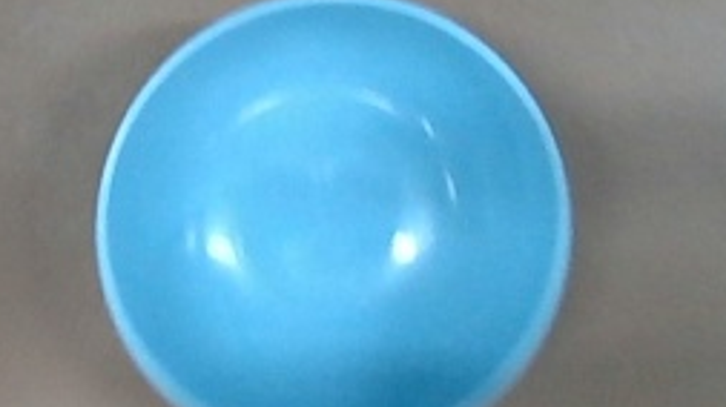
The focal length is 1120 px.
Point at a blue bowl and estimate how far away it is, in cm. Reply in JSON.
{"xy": [331, 230], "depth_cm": 36.0}
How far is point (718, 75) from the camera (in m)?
0.360
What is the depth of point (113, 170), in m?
0.323
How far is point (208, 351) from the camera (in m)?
0.350
